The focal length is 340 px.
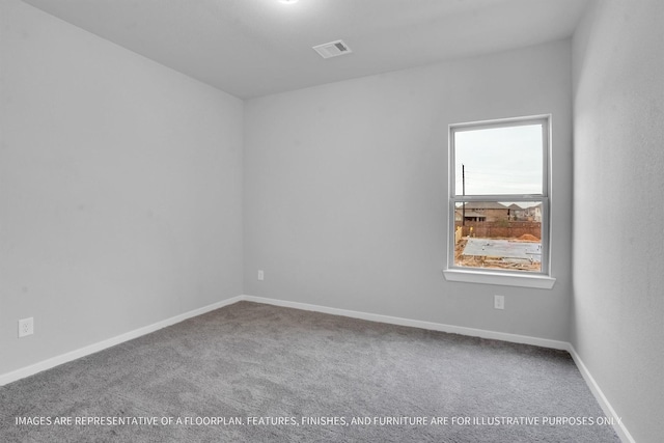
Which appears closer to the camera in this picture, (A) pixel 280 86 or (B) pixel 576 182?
(B) pixel 576 182

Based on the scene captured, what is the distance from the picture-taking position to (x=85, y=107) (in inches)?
105

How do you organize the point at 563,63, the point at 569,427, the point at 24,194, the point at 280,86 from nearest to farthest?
the point at 569,427
the point at 24,194
the point at 563,63
the point at 280,86

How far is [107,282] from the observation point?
283cm

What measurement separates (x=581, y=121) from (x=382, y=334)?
235cm

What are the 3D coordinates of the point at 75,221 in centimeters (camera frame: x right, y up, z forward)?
(-198, 0, 260)

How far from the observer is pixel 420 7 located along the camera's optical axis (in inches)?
93.5

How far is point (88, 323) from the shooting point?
8.82 feet

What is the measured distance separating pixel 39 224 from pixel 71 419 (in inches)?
53.8

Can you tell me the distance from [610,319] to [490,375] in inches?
33.2

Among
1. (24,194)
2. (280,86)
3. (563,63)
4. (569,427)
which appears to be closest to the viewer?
(569,427)

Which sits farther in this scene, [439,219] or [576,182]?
[439,219]

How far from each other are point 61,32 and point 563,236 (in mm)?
4218

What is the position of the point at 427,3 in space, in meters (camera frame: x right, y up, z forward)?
(0.66, 1.51, 2.33)

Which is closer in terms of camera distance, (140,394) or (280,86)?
(140,394)

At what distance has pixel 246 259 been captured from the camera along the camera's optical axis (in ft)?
14.3

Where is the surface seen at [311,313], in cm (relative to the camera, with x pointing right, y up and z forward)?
(-23, -103, 378)

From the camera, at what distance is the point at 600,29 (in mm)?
2094

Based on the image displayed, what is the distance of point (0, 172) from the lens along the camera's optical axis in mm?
2188

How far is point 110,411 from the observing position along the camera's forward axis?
1.91m

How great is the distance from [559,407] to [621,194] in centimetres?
127

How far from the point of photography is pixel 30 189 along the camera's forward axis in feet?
7.70

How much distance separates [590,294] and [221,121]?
388 cm
